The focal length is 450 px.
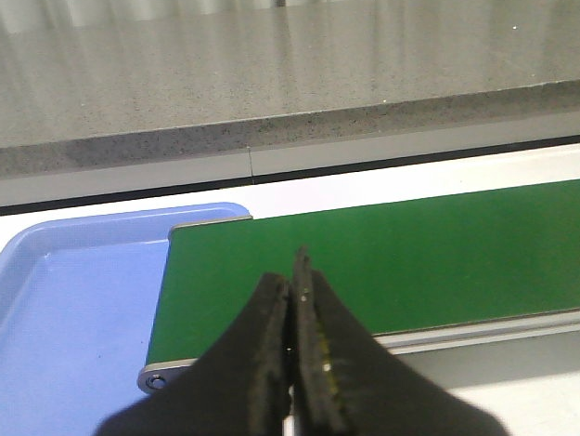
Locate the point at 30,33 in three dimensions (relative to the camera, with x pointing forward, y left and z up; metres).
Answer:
(1.049, 0.605, 0.430)

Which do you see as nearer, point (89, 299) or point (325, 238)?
point (325, 238)

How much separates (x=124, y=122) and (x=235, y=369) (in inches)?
22.23

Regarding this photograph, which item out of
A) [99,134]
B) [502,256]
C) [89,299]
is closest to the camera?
[502,256]

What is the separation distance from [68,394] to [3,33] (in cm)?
100.1

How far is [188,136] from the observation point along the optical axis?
56.4 cm

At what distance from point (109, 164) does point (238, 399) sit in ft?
1.861

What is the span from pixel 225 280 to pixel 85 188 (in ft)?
1.073

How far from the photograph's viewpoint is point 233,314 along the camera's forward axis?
342 mm

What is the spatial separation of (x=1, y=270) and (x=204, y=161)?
254 millimetres

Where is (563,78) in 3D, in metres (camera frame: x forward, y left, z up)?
(0.591, -0.358, 0.182)

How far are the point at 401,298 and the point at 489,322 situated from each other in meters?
0.060

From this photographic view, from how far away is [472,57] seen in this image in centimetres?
69.2

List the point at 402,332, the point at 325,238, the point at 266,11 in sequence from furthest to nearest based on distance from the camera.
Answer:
the point at 266,11 → the point at 325,238 → the point at 402,332

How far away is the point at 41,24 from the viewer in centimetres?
104.0

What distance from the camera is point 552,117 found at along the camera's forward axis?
598 mm

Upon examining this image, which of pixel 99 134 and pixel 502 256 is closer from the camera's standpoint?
pixel 502 256

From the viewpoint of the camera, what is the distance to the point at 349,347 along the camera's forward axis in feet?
0.257

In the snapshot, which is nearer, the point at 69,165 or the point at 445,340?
the point at 445,340

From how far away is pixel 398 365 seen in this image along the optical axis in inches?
2.87

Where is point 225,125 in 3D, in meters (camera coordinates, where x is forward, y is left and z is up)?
(0.560, 0.081, 0.114)

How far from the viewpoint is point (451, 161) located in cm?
62.1

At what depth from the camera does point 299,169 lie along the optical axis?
61.8 centimetres
